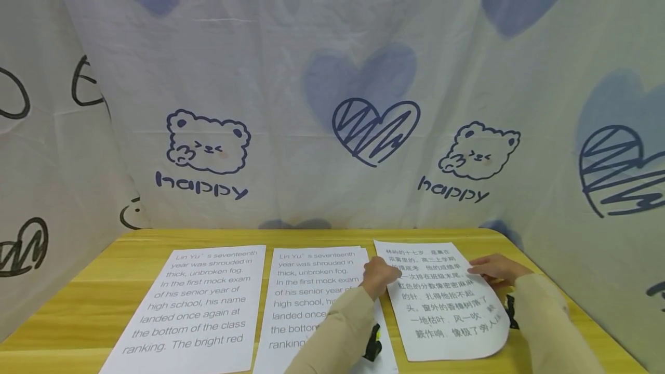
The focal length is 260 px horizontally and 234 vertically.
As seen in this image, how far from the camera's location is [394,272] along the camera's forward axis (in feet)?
1.577

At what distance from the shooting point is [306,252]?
0.622m

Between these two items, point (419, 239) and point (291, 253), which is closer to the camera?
point (291, 253)

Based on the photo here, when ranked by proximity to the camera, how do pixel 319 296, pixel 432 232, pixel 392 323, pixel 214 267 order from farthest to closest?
1. pixel 432 232
2. pixel 214 267
3. pixel 319 296
4. pixel 392 323

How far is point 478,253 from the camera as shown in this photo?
0.655 metres

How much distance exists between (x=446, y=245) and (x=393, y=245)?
0.454ft

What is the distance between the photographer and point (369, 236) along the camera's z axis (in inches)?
27.16

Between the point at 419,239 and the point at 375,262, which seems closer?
the point at 375,262

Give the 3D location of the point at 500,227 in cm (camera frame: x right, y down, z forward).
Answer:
(48.3, 12.9, 75.9)

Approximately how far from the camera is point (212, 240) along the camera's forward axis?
659mm

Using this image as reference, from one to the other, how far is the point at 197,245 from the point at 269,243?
0.571ft

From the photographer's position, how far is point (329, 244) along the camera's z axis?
2.150ft

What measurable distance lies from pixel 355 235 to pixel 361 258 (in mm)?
91

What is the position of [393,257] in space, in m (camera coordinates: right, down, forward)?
(0.140, 0.185, 0.623)

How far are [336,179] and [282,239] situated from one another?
223mm

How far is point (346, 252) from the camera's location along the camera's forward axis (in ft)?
2.067

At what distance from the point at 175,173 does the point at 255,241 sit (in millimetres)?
257

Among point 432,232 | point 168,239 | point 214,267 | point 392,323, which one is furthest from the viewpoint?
point 432,232

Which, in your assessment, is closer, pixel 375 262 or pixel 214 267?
pixel 375 262

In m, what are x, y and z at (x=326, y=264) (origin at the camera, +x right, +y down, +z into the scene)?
(-0.018, 0.195, 0.590)

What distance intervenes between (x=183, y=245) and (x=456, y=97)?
0.730m

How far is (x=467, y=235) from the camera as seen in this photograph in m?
0.718

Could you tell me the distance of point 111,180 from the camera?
0.594 meters
